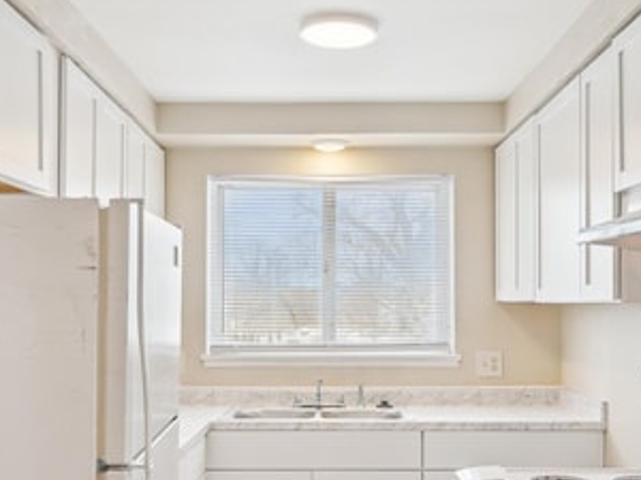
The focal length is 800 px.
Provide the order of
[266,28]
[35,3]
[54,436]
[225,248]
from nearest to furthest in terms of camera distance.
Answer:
[54,436] < [35,3] < [266,28] < [225,248]

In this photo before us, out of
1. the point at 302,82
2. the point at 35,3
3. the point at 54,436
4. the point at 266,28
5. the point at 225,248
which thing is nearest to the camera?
the point at 54,436

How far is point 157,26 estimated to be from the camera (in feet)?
9.01

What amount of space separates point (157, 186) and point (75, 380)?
7.93 ft

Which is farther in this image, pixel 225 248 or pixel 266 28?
pixel 225 248

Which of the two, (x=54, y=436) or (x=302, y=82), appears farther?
(x=302, y=82)

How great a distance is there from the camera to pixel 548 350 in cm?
384

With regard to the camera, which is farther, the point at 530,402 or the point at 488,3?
the point at 530,402

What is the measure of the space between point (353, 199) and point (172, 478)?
89.5 inches

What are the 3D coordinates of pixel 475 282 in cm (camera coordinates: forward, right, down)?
(391, 76, 22)

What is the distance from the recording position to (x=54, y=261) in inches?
56.8

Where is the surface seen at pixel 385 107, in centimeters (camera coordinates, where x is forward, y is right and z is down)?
(367, 29, -59)

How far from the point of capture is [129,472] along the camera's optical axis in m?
1.45

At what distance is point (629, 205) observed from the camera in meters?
2.23

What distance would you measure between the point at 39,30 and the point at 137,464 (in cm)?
139

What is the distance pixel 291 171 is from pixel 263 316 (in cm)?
73

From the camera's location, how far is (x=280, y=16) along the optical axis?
105 inches

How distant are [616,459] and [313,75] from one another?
192cm

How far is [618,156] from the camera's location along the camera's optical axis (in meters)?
2.27

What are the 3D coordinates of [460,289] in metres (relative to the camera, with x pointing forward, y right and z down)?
(3.91, 0.69, 0.25)

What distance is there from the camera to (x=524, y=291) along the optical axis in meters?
3.32

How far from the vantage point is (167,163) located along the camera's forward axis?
157 inches

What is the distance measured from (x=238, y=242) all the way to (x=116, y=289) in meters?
2.52
